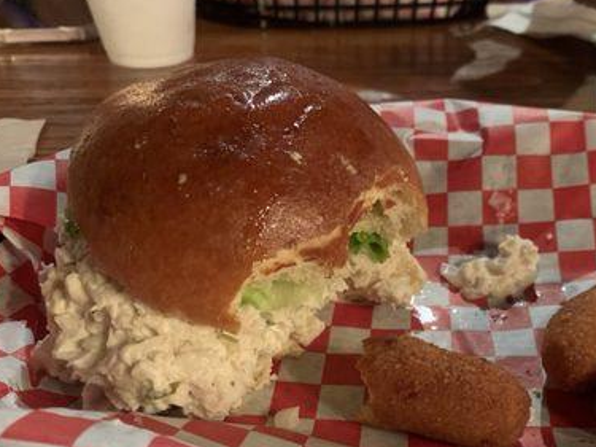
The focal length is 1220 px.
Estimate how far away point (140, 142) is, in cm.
35.6
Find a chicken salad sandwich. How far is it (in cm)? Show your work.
Pixel: (223, 234)
Opposite edges: (42, 365), (379, 116)
Apparent size = sqrt((379 - 42)^2 + (365 - 116)^2) = 419 px
Physical size: about 12.3 cm
Depth = focal length * physical size / apparent size = 1220 * 12.3 / 419 = 35.8 cm
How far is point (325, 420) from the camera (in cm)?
37.9
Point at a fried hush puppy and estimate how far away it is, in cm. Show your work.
Pixel: (441, 393)
Opposite edges: (356, 366), (526, 420)
Apparent size = sqrt((526 - 356)^2 + (420 - 366)^2) = 178 px
Physical size: about 5.3 cm
Depth = focal length * physical size / apparent size = 1220 * 5.3 / 178 = 36.3 cm
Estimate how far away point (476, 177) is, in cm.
45.7
